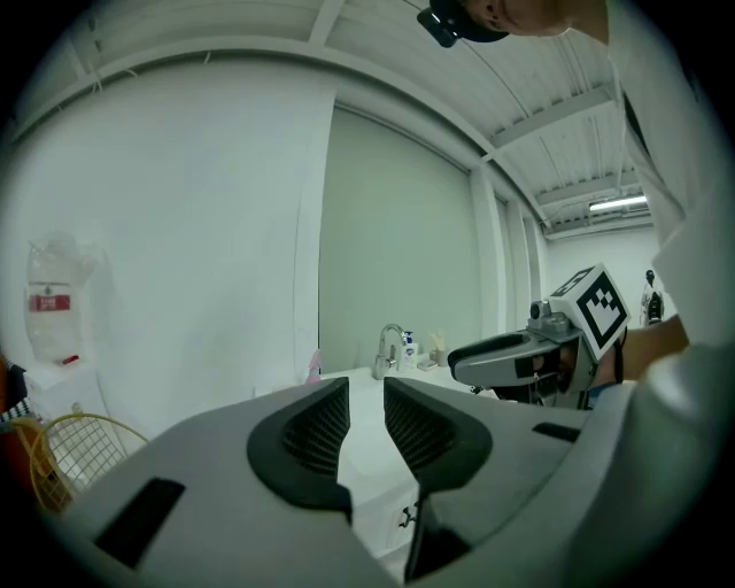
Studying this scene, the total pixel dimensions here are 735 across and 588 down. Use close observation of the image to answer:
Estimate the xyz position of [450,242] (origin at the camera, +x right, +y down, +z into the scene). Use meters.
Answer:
(0.709, -0.442, 1.357)

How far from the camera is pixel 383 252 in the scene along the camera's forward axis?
1.029 metres

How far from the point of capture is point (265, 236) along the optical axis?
60.5 centimetres

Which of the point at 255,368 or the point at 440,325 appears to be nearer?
the point at 255,368

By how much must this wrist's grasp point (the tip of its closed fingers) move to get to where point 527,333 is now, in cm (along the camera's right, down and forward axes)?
(18.1, -0.8, 4.9)

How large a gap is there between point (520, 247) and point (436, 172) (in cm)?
174.0

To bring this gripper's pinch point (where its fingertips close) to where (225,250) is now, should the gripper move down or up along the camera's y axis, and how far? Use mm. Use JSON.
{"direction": "up", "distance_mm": 219}

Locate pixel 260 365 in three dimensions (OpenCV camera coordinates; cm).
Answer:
(-40.7, 27.1, 57.8)

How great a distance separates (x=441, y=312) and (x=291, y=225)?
114.2cm

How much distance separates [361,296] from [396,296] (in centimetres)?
24.3

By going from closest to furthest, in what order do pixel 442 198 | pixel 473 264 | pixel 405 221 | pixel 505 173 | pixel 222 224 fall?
pixel 222 224
pixel 405 221
pixel 442 198
pixel 473 264
pixel 505 173

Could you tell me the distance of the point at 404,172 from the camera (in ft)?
3.807

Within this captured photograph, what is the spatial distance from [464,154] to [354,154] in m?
1.330

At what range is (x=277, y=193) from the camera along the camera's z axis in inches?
24.53

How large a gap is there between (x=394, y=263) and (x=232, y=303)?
0.872 meters

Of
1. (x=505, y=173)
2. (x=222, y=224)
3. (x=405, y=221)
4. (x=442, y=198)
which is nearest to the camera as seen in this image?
(x=222, y=224)

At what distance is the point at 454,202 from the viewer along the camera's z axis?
144.3cm

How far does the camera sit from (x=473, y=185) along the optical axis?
161.0cm

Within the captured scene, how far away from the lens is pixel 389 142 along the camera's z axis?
111.8 centimetres

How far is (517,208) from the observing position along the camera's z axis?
1.972 meters

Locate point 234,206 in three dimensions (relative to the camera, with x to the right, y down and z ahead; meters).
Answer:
(-0.523, -0.353, 0.548)

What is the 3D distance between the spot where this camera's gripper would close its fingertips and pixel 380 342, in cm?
66.2

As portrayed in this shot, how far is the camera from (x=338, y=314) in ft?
2.893

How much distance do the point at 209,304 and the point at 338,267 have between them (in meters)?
0.601

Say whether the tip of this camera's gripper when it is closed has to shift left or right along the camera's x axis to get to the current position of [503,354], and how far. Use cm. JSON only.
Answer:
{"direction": "right", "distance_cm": 11.4}

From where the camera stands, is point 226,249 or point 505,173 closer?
point 226,249

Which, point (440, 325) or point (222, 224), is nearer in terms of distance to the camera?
point (222, 224)
